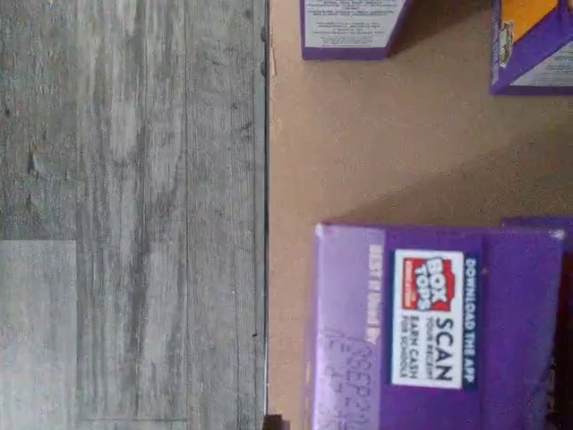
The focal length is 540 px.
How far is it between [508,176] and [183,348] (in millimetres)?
236

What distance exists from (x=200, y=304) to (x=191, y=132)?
0.119 metres

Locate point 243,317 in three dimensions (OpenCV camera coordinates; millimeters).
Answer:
(-35, 64, 373)

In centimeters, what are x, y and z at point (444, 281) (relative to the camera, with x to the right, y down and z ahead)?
(2.8, 1.0, 9.9)

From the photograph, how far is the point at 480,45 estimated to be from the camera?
0.981 feet

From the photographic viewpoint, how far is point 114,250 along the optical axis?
14.75 inches

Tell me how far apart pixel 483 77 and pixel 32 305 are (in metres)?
0.325

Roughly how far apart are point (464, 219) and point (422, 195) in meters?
0.026

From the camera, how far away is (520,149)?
0.299m

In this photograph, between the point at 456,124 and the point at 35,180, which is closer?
the point at 456,124

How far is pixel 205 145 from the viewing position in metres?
0.374

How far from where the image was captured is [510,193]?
29.9 cm

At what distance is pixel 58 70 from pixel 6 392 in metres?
0.226

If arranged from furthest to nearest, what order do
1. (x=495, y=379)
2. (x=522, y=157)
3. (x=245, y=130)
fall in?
1. (x=245, y=130)
2. (x=522, y=157)
3. (x=495, y=379)

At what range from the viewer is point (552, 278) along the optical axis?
99mm

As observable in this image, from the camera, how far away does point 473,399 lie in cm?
9.9

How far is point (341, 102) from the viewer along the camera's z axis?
302mm

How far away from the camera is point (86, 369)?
375 mm

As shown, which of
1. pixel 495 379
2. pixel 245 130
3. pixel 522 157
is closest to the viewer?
pixel 495 379

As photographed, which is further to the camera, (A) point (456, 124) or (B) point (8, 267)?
(B) point (8, 267)

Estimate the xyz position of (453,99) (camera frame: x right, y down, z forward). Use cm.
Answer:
(8.8, -6.9, 30.0)

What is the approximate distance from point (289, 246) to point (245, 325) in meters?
0.096

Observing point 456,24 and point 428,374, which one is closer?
point 428,374
